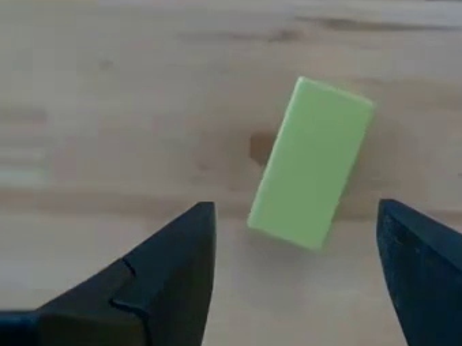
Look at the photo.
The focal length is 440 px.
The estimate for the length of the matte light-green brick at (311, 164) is 6.1 centimeters.
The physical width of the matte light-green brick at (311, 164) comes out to 3.0 centimeters.
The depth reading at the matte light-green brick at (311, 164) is 16.6 centimeters.
